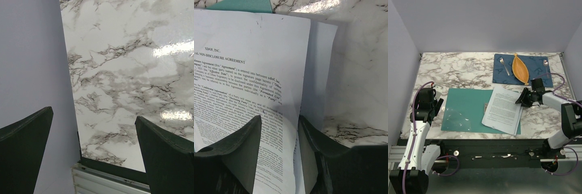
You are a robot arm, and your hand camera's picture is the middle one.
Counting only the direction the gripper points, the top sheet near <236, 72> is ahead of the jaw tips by 4 cm.
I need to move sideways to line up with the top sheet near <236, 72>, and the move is 4 cm left.
